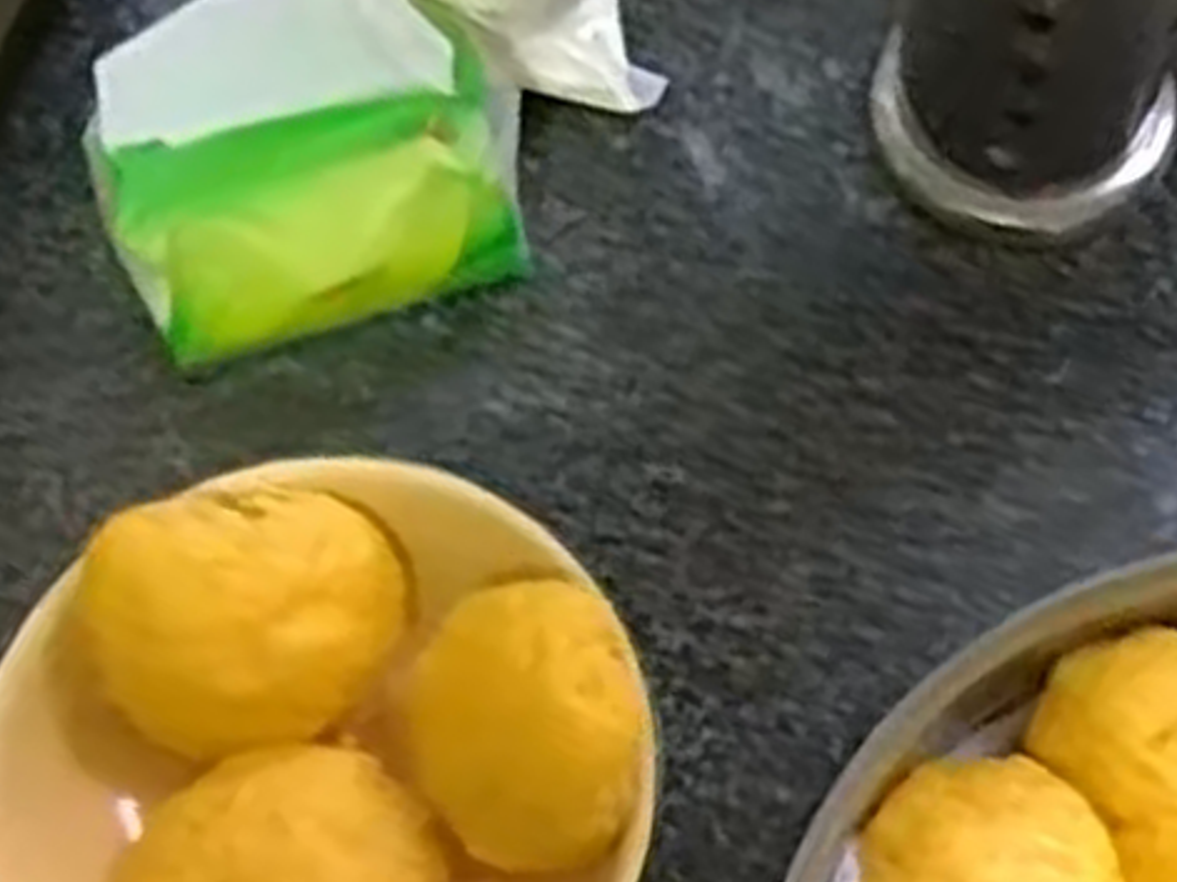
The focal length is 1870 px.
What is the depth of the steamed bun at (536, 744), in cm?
58.5
